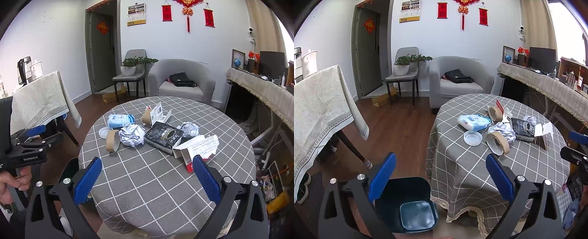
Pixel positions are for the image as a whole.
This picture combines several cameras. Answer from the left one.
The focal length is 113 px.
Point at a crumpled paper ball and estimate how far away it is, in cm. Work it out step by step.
Pixel: (132, 135)
Edges: (119, 134), (144, 135)
Span in pixels = sqrt((144 - 119)^2 + (135 - 134)^2) = 25 px
True span: about 5.6 cm
Distance from the camera = focal length * true span / span in pixels = 113 * 5.6 / 25 = 25.3 cm
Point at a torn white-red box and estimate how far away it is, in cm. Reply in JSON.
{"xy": [194, 149], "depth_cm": 17.2}
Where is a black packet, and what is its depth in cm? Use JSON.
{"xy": [163, 138], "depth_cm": 23.4}
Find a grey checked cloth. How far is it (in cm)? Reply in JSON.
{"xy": [156, 176], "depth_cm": 18.6}
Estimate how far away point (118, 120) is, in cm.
29.1
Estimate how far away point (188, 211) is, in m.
0.125
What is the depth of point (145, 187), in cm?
16.8
